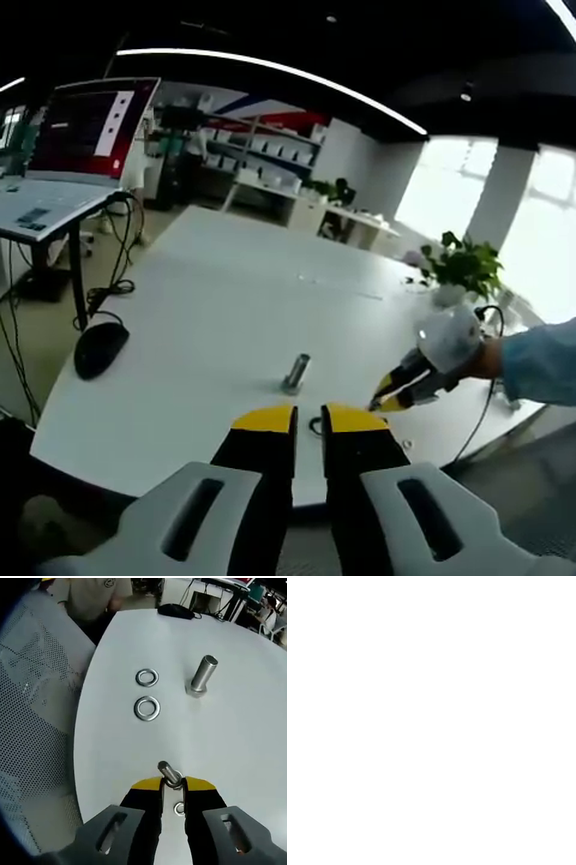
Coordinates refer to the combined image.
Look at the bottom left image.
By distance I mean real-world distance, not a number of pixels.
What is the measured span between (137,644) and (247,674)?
249 millimetres

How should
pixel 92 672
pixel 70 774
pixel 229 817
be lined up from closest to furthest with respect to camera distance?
pixel 229 817
pixel 70 774
pixel 92 672

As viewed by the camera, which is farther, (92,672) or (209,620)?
(209,620)

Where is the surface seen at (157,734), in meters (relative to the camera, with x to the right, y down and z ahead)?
(0.019, 0.017, 0.163)

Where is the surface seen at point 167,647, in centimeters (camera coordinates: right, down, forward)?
(4.1, -14.8, 21.9)

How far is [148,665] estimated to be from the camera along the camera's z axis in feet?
0.67

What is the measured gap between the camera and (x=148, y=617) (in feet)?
0.90

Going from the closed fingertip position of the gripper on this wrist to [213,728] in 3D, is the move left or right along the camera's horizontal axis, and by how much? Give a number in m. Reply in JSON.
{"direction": "right", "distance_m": 0.063}

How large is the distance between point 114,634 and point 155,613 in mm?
165

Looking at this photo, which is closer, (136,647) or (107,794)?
(107,794)

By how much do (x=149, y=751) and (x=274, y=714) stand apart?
0.27 m

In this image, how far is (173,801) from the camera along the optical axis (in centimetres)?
13.3

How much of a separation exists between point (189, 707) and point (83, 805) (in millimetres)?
211

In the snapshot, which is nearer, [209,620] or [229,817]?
[229,817]

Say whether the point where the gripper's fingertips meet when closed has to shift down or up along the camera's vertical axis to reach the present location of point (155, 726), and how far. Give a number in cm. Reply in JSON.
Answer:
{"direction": "up", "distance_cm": 5.0}

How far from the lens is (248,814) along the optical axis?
10.7 cm

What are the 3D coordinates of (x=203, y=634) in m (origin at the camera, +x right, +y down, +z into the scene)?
(0.141, -0.227, 0.241)

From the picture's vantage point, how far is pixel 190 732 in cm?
16.1

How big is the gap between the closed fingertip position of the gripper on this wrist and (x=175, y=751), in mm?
36

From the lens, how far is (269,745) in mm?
140

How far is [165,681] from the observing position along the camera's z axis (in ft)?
0.62

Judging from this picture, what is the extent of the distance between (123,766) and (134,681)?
127mm

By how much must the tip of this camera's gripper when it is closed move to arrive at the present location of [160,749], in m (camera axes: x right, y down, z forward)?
(-0.015, -0.020, 0.034)

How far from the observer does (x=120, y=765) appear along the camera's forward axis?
153 mm

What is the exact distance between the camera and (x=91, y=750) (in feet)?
0.53

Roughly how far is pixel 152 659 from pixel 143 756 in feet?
0.55

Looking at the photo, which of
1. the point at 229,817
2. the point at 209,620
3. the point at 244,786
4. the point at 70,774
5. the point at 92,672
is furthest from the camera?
the point at 209,620
